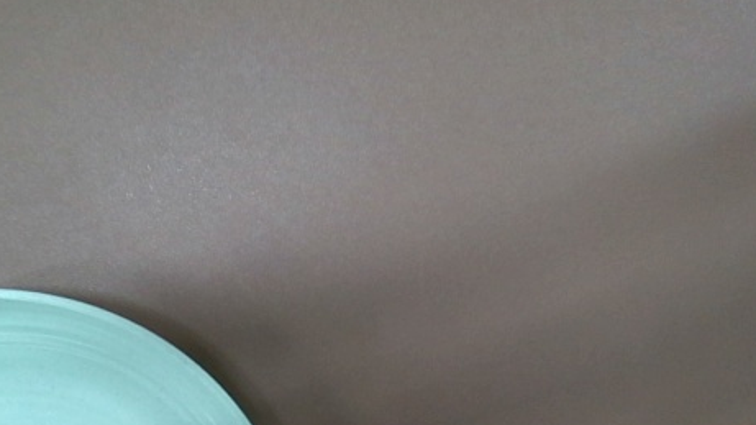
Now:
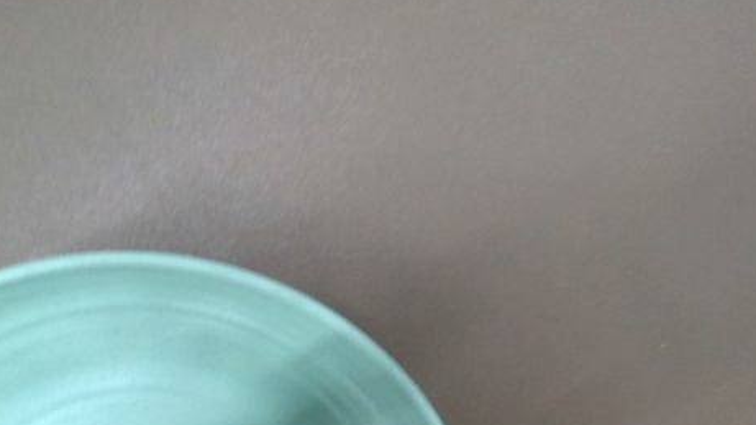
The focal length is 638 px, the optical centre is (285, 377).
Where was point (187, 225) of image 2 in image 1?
[122, 277]
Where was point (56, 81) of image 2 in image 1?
[43, 145]
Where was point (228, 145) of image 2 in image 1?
[168, 222]
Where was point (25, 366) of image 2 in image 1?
out of view
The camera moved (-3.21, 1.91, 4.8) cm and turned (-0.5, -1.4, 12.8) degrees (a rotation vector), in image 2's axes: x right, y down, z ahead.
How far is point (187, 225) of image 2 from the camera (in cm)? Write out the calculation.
Same point in image 1: (122, 277)
Lens distortion: small
Corrected for the turn = (122, 277) rotated by (0.5, 1.4, -12.8) degrees = (120, 309)
Disparity in y = 309 - 225 = 84 px
Pixels from centre = 309 - 377 = -68 px
Depth = (focal length * move down - pixels from centre * move ahead) / disparity = (638 * 1.91 - (-68) * 4.8) / 84 = (1218.58 - (-326.4)) / 84 = 1544.98 / 84 = 18.4 cm
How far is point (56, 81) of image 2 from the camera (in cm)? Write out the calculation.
Same point in image 1: (43, 145)
Lens distortion: small
Corrected for the turn = (43, 145) rotated by (0.5, 1.4, -12.8) degrees = (14, 198)
Disparity in y = 198 - 81 = 117 px
Pixels from centre = 198 - 377 = -179 px
Depth = (focal length * move down - pixels from centre * move ahead) / disparity = (638 * 1.91 - (-179) * 4.8) / 117 = (1218.58 - (-859.2)) / 117 = 2077.78 / 117 = 17.8 cm
